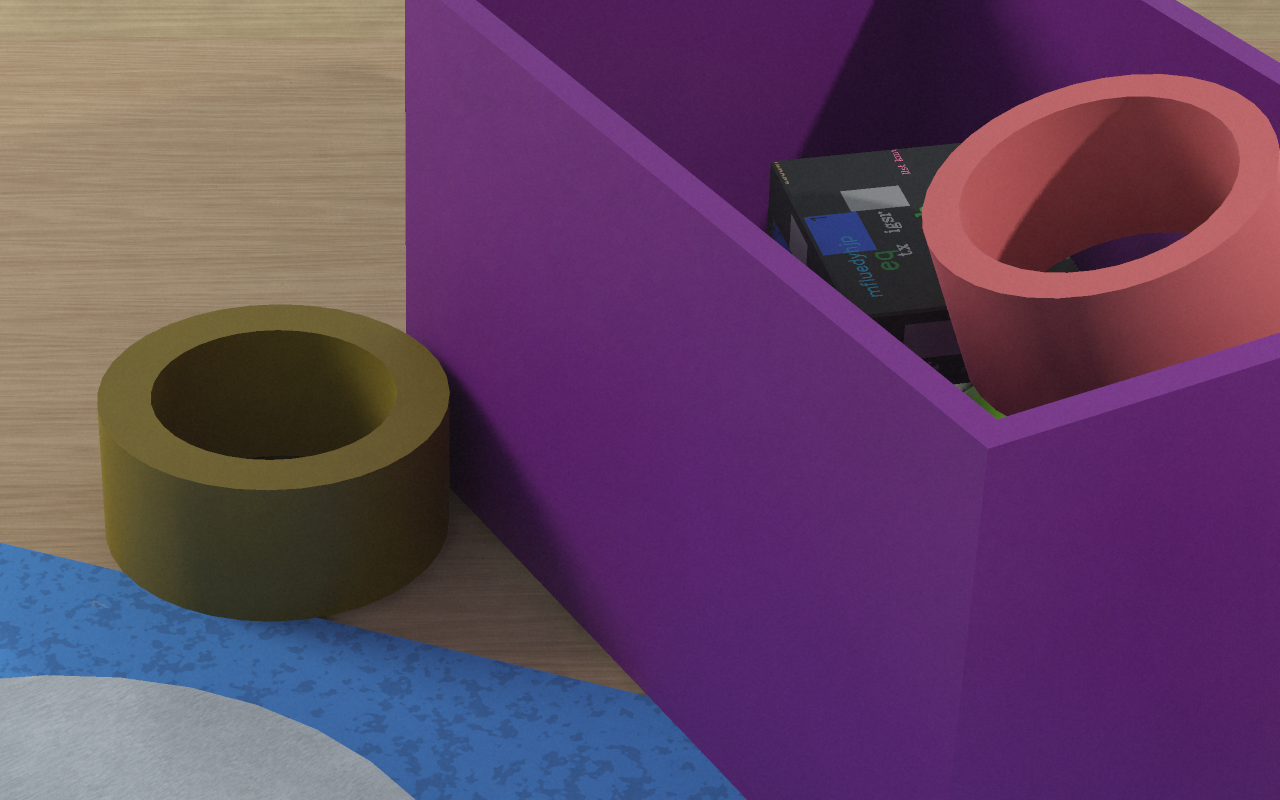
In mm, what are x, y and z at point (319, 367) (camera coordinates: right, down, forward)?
(-103, -10, 1026)

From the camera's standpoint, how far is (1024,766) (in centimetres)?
81.5

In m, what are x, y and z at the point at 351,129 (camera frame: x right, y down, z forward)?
(-0.113, -0.106, 1.248)

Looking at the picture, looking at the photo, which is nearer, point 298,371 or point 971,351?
point 971,351

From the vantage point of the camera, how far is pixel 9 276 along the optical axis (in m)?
1.14

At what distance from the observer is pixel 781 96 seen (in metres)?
1.05

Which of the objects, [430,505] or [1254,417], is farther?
[430,505]

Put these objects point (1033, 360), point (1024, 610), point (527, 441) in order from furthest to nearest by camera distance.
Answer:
point (527, 441), point (1033, 360), point (1024, 610)

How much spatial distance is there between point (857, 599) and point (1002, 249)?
0.13 meters

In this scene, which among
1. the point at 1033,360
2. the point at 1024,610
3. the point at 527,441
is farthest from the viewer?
the point at 527,441

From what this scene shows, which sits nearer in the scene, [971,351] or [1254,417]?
[1254,417]

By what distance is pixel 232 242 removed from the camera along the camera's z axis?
1168 millimetres

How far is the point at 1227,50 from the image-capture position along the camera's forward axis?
938 millimetres

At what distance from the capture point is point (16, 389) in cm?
107.8

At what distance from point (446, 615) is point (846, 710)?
17.8 cm

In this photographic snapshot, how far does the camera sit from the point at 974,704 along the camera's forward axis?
793mm

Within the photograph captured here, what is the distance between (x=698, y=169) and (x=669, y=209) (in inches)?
7.75

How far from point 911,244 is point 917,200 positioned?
2.5 cm

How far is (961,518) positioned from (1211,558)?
8.4 centimetres

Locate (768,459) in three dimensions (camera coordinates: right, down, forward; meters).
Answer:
(0.034, 0.016, 0.843)

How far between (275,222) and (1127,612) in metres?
0.47

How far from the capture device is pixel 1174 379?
0.78m

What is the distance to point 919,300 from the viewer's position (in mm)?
905
